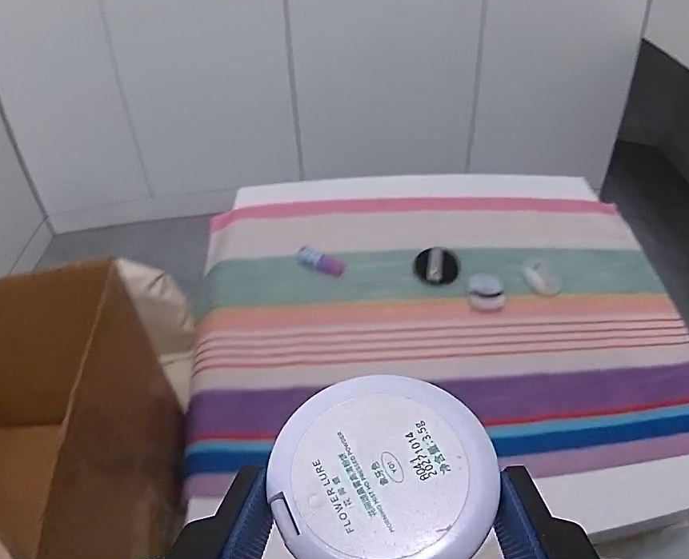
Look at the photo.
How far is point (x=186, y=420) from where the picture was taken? About 448 millimeters.
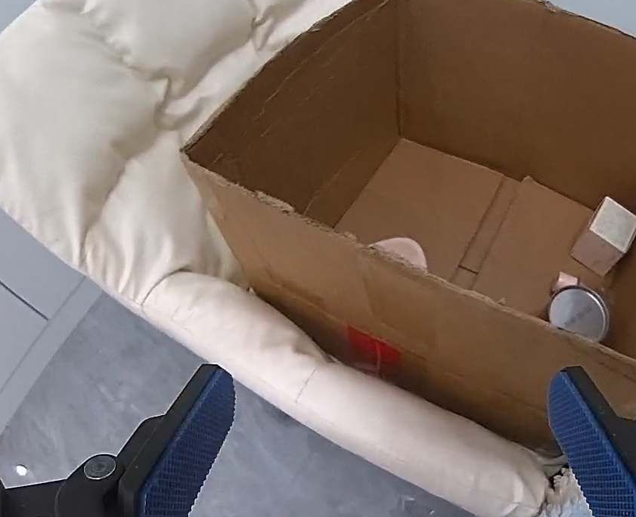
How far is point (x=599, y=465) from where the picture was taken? About 74 millimeters.
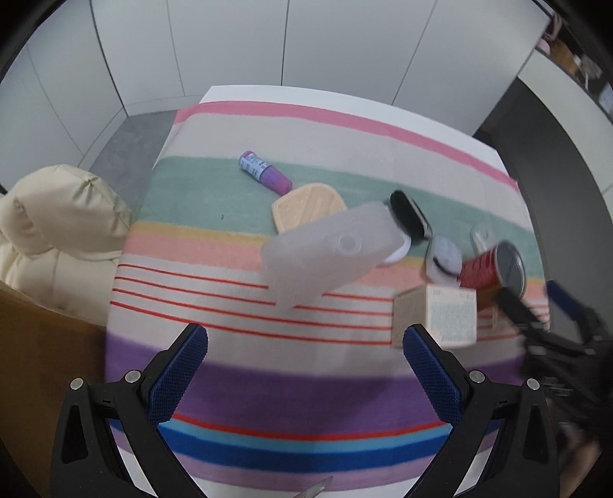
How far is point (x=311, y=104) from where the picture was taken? About 269 millimeters.
